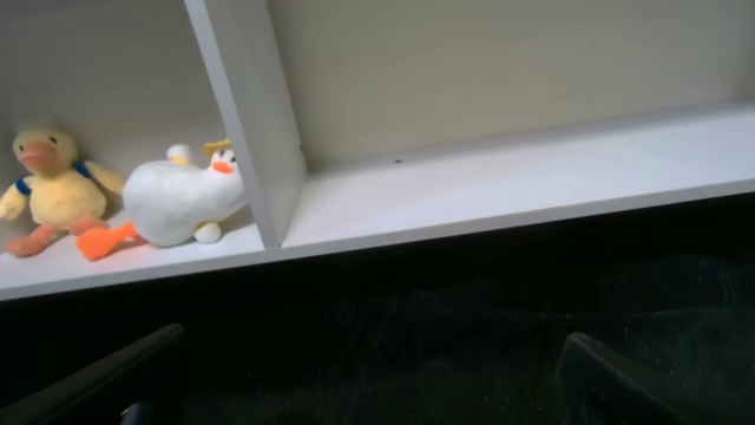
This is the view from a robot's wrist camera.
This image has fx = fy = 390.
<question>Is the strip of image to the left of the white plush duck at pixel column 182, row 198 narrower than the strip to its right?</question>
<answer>Yes.</answer>
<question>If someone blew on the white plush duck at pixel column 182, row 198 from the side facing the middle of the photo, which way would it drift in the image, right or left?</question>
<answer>Left.</answer>
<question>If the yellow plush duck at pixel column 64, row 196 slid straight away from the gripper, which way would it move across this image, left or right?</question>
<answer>Left.</answer>
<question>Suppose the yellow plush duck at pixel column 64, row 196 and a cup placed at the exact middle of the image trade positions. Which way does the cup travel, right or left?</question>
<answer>Left.</answer>
